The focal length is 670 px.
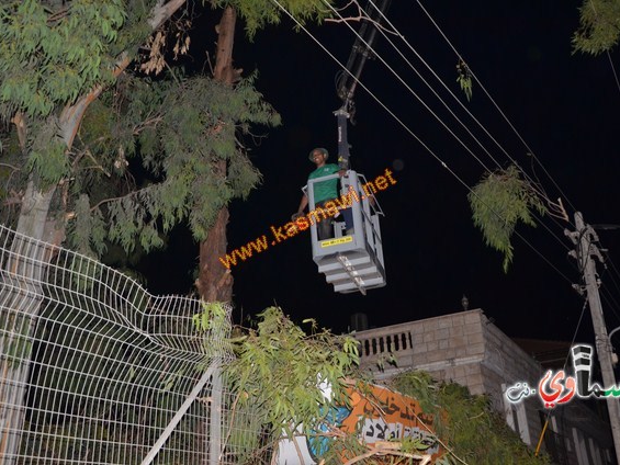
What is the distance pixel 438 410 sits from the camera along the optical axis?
29.9 feet

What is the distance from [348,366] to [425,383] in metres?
3.19

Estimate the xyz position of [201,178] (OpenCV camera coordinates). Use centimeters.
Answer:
(-192, -96, 1190)

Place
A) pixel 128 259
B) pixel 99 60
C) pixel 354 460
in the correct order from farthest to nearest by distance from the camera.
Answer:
pixel 128 259 → pixel 99 60 → pixel 354 460

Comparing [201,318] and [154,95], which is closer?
[201,318]

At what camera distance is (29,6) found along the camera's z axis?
27.4ft

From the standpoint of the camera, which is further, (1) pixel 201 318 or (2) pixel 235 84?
(2) pixel 235 84

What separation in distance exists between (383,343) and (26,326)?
14800mm

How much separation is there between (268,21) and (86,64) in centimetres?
593

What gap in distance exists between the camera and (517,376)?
64.2 feet

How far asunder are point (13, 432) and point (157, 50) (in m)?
9.95

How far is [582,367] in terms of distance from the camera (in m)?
16.1

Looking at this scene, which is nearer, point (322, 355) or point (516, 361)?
point (322, 355)

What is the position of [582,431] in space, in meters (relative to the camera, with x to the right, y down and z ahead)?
(11.81, 8.64, 29.18)

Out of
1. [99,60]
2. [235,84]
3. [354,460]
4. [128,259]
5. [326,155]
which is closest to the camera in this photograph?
[354,460]

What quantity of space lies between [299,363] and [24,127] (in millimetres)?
7661

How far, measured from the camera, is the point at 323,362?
5.24 metres

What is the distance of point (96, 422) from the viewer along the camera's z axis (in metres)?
4.06

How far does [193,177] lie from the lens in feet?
39.2

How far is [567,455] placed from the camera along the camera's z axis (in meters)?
23.3

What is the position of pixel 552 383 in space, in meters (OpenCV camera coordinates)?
(5.99, 3.72, 16.61)

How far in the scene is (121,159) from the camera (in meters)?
12.4

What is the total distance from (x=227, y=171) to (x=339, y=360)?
29.5ft
